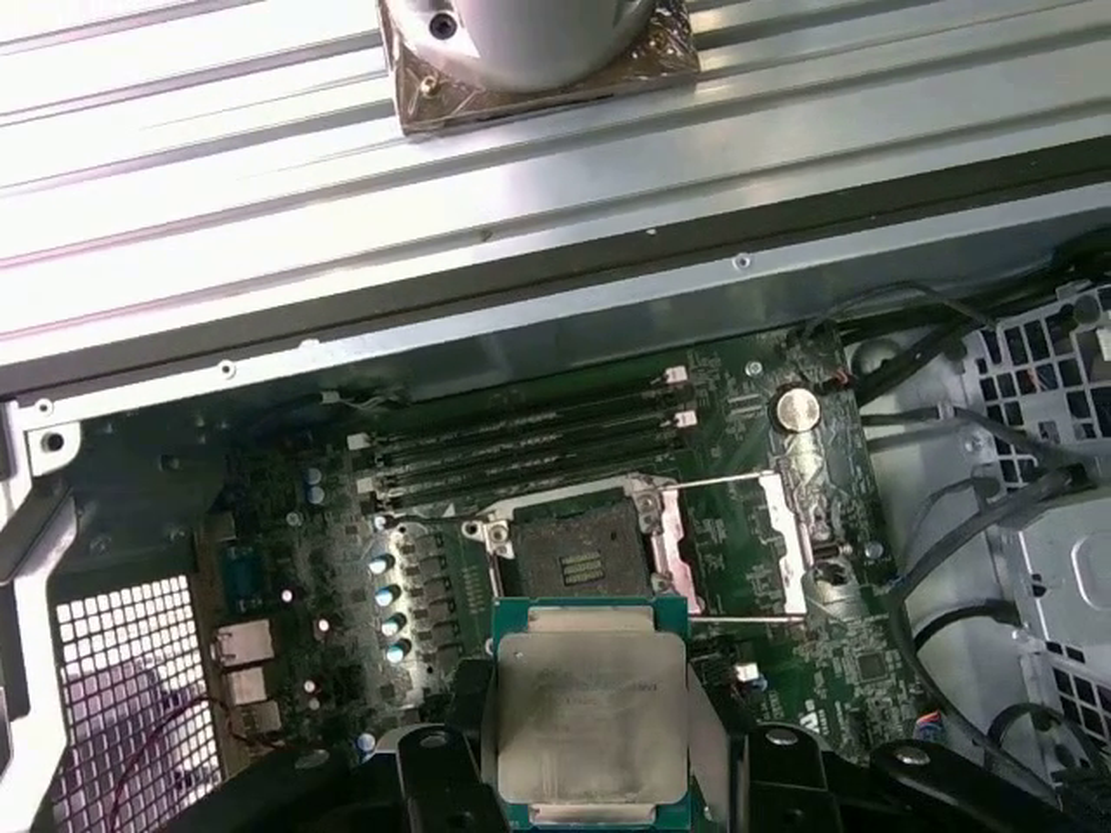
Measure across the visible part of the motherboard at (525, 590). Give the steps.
Actual size ≈ 30.2 cm
Endpoints: (215, 639), (884, 534)
Size in the image = √((884 - 215)² + (639 - 534)²) = 677 px
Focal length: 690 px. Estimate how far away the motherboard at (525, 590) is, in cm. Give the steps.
Distance = focal length × actual size / size in the image = 690 × 30.2 / 677 = 30.8 cm
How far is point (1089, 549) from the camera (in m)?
0.237
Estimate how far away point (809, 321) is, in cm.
32.3
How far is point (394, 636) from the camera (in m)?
0.319
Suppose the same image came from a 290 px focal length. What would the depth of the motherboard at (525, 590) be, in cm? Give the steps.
Distance = focal length × actual size / size in the image = 290 × 30.2 / 677 = 12.9 cm
